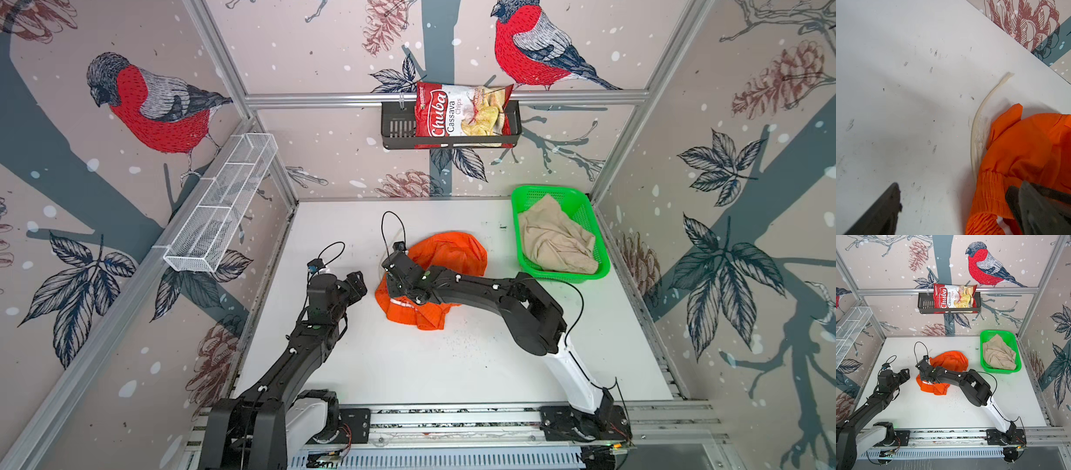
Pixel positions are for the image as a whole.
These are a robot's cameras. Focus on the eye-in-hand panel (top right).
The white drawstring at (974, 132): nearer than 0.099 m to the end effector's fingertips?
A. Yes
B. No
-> B.
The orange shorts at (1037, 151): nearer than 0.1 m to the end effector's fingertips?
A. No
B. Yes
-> A.
